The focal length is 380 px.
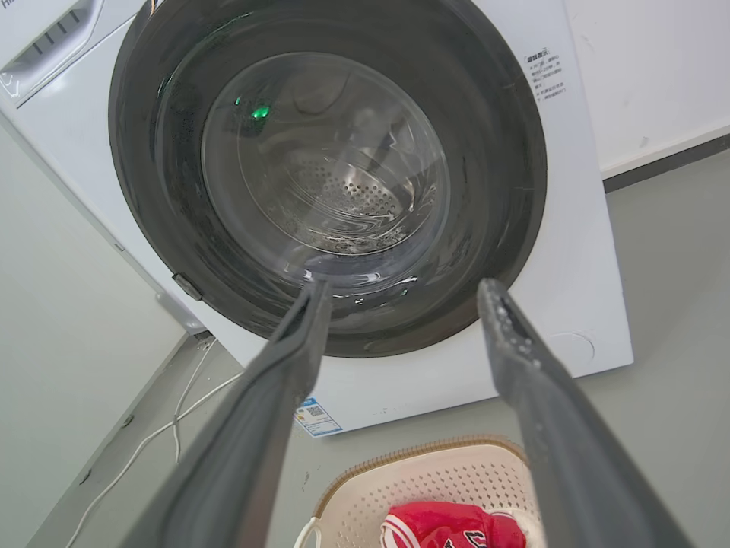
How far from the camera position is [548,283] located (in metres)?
0.495

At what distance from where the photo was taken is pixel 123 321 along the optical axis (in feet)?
4.227

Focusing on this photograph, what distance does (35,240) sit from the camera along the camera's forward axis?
1.123m

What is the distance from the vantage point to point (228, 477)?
2.51 inches

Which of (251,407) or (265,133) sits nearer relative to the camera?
(251,407)

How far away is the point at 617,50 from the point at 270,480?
107.9cm

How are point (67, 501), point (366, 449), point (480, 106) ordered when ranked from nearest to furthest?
point (480, 106) < point (366, 449) < point (67, 501)

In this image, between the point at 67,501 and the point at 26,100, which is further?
the point at 67,501

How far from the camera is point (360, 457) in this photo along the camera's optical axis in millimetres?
724

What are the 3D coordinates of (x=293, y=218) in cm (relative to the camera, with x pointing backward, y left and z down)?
(-52.6, 9.8, -7.8)

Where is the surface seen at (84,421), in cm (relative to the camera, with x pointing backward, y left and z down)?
(-110.4, 79.3, 41.6)

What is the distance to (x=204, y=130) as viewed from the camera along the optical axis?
1.445ft

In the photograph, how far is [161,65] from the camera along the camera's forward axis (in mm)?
390

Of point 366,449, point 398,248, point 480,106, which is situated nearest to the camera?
point 480,106

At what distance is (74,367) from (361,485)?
3.336ft

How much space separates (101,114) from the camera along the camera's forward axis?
452mm

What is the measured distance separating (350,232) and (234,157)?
0.173 meters

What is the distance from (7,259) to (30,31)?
0.887m

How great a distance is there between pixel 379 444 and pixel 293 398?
2.325ft

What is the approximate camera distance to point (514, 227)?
0.401 meters

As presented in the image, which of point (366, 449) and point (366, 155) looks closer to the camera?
point (366, 155)

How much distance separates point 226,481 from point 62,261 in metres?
1.416

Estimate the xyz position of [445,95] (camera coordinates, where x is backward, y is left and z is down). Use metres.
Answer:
(-0.352, -0.077, -0.172)
